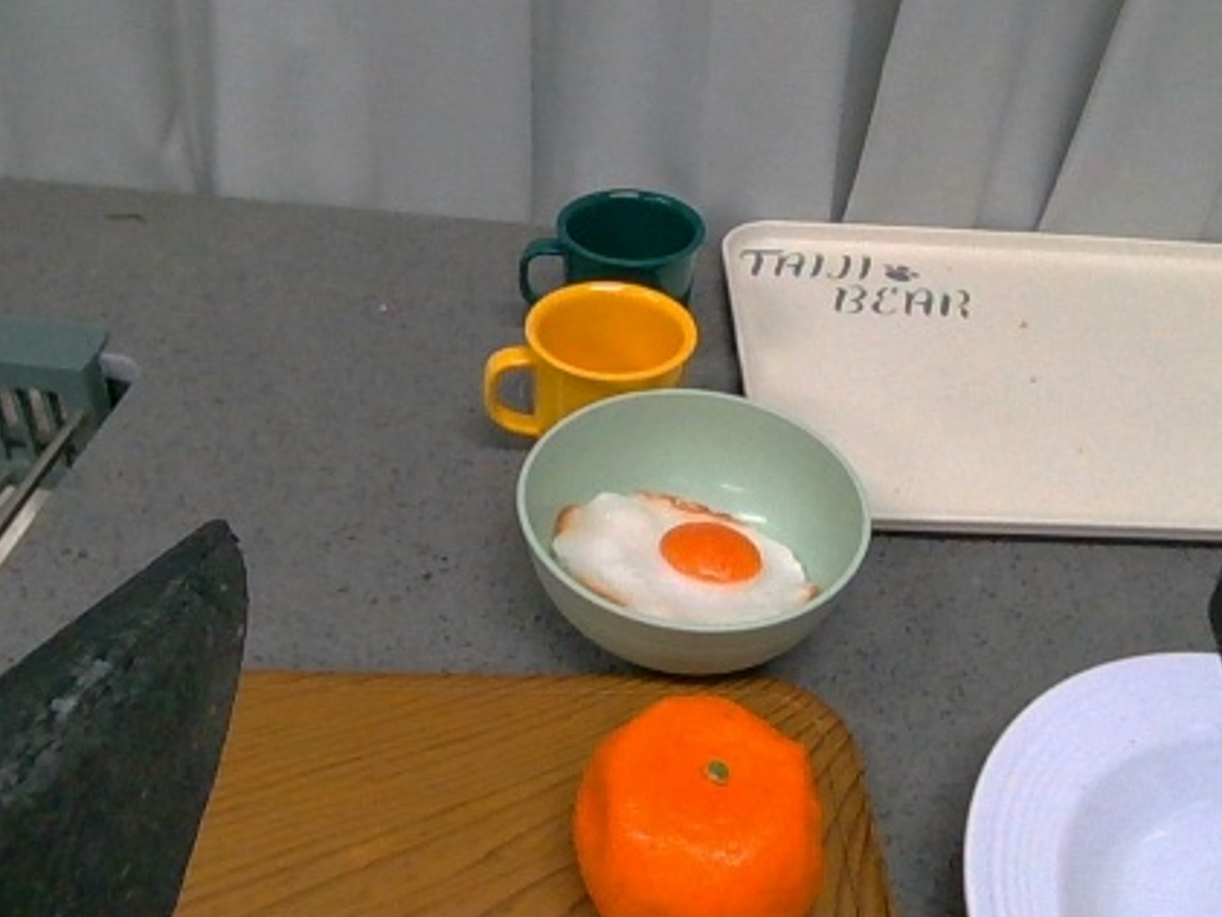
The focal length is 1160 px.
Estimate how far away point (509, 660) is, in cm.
44.3
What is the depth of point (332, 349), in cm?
61.4
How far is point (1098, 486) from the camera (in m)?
0.550
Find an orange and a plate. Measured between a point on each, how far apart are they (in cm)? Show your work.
Orange: pixel (695, 822), depth ≈ 31.3 cm
Plate: pixel (1069, 387), depth ≈ 61.4 cm
Offset in the image plane ≈ 24.6 cm
Depth offset = 61.4 - 31.3 = 30.1 cm
Total distance = sqrt(offset in the image plane^2 + depth offset^2) = sqrt(24.6^2 + 30.1^2) = 38.9 cm
